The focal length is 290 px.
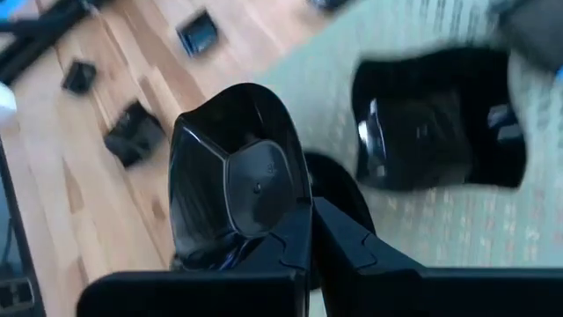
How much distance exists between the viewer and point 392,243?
7.05 inches

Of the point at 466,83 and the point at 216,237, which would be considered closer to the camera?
the point at 216,237

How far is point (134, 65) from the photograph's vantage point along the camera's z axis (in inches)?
19.69

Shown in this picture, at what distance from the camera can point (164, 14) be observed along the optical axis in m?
0.504

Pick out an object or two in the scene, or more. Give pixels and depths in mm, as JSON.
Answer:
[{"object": "glossy faceted plate", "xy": [238, 177], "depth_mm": 142}]

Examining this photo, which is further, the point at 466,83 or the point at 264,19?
the point at 264,19

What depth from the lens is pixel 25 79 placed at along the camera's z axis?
0.580 meters

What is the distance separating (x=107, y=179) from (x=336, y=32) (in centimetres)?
43.0

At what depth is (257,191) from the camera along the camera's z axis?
0.452ft

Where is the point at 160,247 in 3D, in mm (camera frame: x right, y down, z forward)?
(-182, 128, 407)

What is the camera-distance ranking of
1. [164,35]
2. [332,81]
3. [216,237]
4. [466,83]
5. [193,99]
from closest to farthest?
[216,237], [466,83], [332,81], [193,99], [164,35]

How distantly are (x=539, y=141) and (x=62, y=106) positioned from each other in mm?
688

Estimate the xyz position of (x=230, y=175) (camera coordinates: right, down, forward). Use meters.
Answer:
(-0.028, 0.008, 0.143)

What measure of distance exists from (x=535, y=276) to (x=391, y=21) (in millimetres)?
222

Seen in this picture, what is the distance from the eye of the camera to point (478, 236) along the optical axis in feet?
0.548

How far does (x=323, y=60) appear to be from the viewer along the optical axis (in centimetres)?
22.5

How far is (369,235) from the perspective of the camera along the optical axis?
72mm

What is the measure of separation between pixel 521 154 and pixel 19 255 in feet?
2.266
